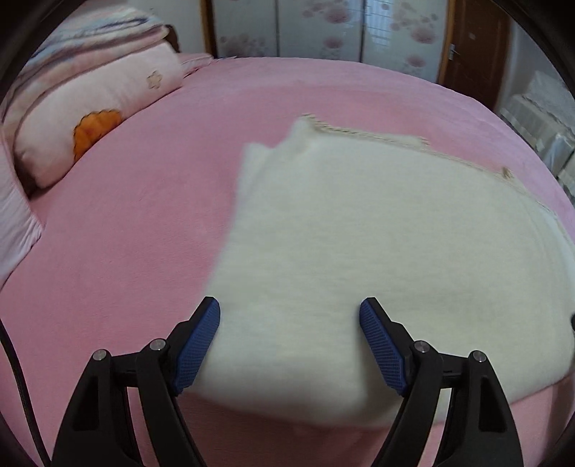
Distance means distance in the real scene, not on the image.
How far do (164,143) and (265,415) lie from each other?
389mm

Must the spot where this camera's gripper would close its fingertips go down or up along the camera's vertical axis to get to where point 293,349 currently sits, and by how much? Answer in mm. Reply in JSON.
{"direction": "down", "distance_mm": 25}

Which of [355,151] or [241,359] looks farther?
[355,151]

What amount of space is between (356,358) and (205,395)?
0.297 ft

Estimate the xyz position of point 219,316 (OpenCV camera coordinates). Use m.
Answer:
(-0.038, 0.043, 0.121)

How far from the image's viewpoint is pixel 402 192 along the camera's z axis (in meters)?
0.20

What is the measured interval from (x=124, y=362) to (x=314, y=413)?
0.10m

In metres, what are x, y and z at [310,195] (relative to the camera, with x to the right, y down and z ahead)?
(0.023, -0.043, 0.195)

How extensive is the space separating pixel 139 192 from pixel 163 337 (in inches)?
7.50

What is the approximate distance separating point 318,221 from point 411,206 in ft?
0.33

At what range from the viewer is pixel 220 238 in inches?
6.75

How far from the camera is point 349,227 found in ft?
0.56

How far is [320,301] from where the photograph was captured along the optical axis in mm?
133

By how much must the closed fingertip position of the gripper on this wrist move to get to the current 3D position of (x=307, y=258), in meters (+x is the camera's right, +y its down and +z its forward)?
(0.016, -0.024, 0.023)

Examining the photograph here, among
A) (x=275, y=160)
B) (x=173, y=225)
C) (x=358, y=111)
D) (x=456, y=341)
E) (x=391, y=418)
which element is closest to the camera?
(x=391, y=418)

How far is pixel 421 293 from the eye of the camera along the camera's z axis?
0.14 meters

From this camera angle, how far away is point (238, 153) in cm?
26.1

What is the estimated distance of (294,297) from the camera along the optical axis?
13.5 cm

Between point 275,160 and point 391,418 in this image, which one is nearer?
point 391,418

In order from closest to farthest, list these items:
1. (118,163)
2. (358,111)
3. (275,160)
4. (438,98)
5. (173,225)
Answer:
(173,225), (275,160), (118,163), (358,111), (438,98)

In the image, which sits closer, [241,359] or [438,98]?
[241,359]

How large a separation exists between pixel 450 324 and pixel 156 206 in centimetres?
28.9

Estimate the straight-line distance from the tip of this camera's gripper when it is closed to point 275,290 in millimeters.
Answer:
11

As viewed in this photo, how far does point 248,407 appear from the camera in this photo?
0.320ft

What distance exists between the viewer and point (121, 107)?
1.189ft

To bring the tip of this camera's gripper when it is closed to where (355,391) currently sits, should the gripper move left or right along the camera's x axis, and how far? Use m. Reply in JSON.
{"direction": "right", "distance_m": 0.039}

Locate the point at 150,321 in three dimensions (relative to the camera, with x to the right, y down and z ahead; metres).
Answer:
(-0.099, 0.058, 0.135)
